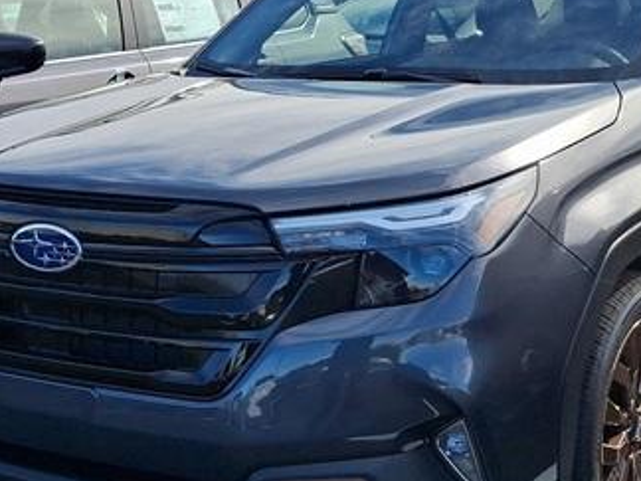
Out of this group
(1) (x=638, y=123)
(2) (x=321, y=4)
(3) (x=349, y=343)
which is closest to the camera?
(3) (x=349, y=343)

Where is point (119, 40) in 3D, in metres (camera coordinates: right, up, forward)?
(-0.95, 0.95, 6.50)

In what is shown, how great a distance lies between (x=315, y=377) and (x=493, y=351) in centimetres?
40

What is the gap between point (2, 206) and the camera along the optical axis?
10.6 feet

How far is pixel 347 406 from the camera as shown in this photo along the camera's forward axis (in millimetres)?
2880

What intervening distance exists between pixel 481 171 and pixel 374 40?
4.56 ft

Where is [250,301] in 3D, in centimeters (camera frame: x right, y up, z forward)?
(-15, -13, 293)

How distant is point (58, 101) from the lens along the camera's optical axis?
415cm

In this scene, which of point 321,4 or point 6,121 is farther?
point 321,4

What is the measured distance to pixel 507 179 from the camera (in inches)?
121

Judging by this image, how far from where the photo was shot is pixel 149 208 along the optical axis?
3032mm

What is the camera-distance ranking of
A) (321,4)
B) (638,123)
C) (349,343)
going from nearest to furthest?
(349,343) → (638,123) → (321,4)

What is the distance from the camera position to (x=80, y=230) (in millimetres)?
3081

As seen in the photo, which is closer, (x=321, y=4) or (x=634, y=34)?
(x=634, y=34)

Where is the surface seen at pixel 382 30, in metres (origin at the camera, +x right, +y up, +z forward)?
(0.20, 0.68, 4.38)

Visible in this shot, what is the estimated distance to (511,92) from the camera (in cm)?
371

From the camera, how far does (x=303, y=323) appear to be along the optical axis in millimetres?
2920

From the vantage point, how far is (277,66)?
4401 millimetres

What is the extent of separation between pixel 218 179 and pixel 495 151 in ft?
2.10

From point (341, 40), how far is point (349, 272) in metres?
1.65

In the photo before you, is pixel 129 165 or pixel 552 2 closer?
pixel 129 165

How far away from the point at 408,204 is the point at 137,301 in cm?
64

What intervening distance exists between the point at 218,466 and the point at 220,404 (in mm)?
135
